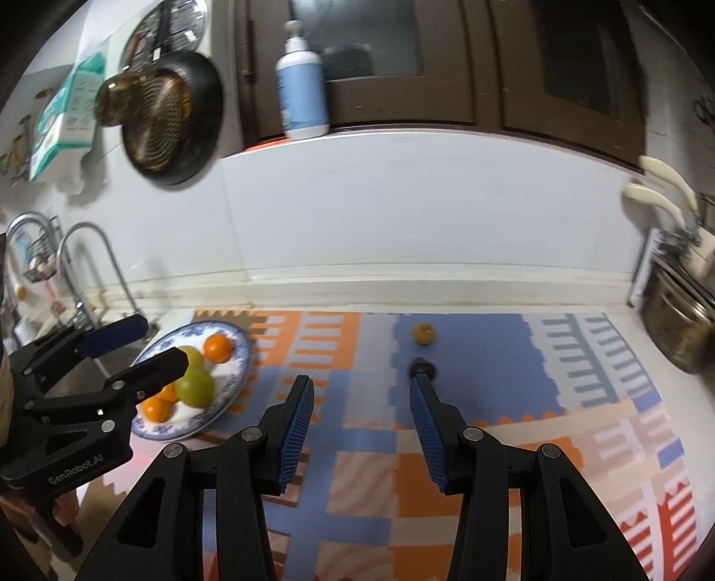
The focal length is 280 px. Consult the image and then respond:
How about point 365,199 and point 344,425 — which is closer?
point 344,425

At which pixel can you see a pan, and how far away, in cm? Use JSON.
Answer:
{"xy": [170, 125], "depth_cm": 24.4}

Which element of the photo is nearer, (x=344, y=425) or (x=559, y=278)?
(x=344, y=425)

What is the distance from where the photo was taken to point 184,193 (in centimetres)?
34.7

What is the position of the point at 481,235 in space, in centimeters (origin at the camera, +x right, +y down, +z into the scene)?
(16.6, -10.1, 35.0)

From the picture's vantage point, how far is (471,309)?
1.252 feet

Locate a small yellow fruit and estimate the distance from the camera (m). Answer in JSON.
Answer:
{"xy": [423, 333], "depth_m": 0.323}

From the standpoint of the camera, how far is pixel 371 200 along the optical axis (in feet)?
1.119

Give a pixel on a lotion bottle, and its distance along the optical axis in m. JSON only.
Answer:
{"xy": [301, 90], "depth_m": 0.265}

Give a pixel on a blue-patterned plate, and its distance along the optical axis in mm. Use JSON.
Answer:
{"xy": [236, 357], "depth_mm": 323}

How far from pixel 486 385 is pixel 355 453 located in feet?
0.512

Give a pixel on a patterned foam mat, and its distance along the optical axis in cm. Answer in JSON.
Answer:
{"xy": [514, 433], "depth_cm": 21.6}

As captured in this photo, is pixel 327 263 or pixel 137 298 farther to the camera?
pixel 137 298

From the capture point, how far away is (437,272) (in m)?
0.386

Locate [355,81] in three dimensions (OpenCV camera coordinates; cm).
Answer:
(-0.8, -32.6, 29.9)

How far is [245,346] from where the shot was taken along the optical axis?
335 millimetres

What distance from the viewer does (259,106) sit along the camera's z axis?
1.063ft

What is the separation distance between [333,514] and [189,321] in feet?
1.290

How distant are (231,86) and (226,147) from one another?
0.107 metres

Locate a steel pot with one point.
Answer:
(679, 330)

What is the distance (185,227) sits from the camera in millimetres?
384

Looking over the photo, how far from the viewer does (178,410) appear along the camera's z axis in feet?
0.848

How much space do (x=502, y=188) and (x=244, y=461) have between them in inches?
15.09
